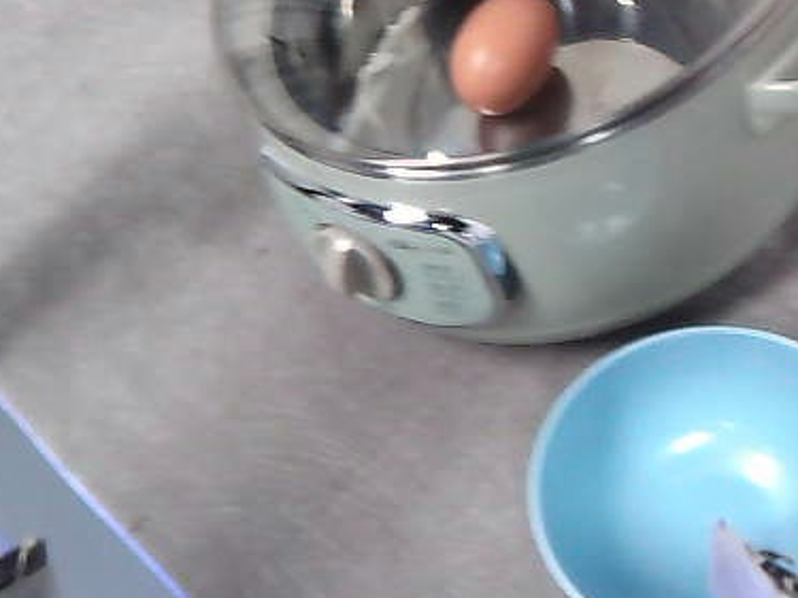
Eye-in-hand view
Looking through the wrist camera, the vertical separation between the gripper's forward line and the egg at [505, 50] is 57 millimetres up.
Counting only the direction the gripper points, the egg at [505, 50] is ahead of the jaw tips by 313 millimetres.
In the left-right direction, the egg at [505, 50] is displaced from the claw by 48 millimetres right.
